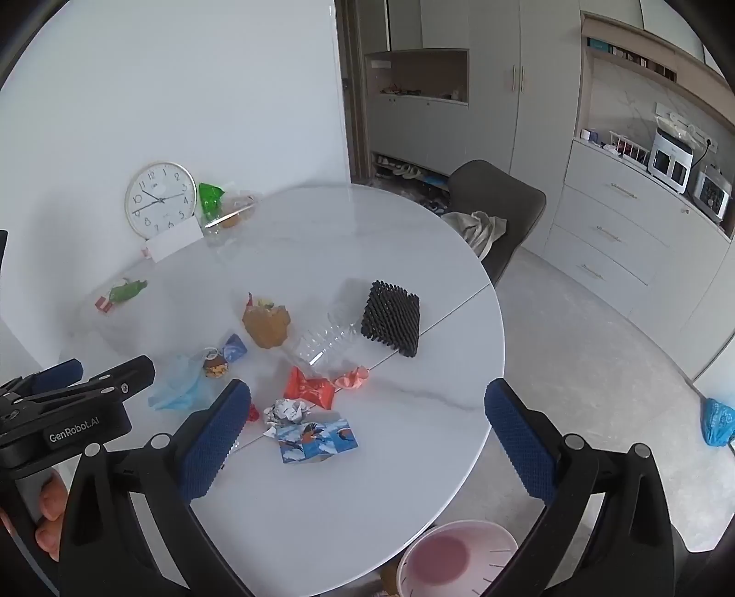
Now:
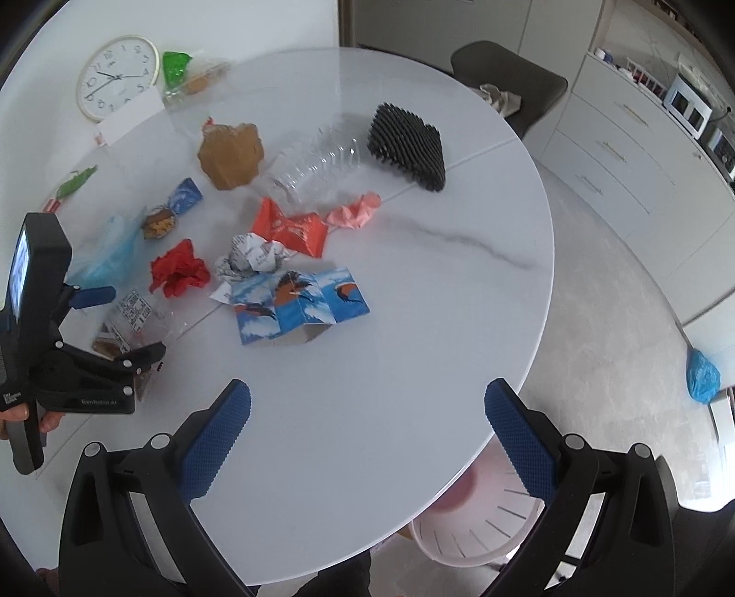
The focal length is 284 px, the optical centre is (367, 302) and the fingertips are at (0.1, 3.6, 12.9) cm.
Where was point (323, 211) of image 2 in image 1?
[332, 376]
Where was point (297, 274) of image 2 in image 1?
[315, 424]
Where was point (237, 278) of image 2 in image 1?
[279, 424]
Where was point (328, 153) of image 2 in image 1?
[334, 338]
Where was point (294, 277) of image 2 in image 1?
[313, 427]
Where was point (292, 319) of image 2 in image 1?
[312, 452]
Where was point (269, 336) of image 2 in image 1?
[299, 460]
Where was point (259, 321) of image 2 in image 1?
[293, 451]
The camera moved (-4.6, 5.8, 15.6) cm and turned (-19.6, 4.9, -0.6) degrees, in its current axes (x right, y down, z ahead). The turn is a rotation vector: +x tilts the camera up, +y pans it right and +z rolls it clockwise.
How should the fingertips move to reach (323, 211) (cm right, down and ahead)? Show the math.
Match in image 1: (332, 376)
Lens distortion: too large to triangulate
Depth by eye: about 28.8 cm
Right of the camera: about -4.7 cm
Down from the camera: about -9.6 cm
From the fingertips = (right, down, depth) - fingertips = (-4.7, -9.6, 28.8) - (0.1, 3.6, 12.9) = (-4.8, -13.2, 15.9) cm
Between the fingers? no
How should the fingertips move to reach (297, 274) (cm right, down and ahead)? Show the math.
Match in image 1: (315, 424)
Lens distortion: too large to triangulate
Depth by eye: about 21.2 cm
Right of the camera = (x - centre x) * depth / focal length = (297 - 367) * 21.2 / 284 = -5.2 cm
Down from the camera = (y - centre y) * depth / focal length = (274 - 302) * 21.2 / 284 = -2.1 cm
From the fingertips = (right, down, depth) - fingertips = (-5.2, -2.1, 21.2) - (0.1, 3.6, 12.9) = (-5.3, -5.7, 8.3) cm
Between the fingers? no
